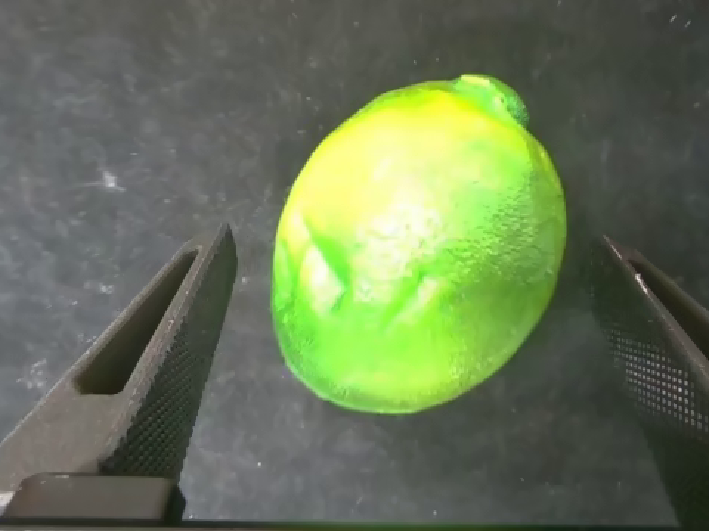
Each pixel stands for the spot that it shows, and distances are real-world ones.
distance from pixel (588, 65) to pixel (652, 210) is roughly 45mm
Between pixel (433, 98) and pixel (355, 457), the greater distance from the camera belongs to pixel (355, 457).
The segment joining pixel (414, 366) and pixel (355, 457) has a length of 96mm.
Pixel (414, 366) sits 92mm from the camera.
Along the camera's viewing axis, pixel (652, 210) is 133mm out.
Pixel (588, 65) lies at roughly 123mm from the camera.
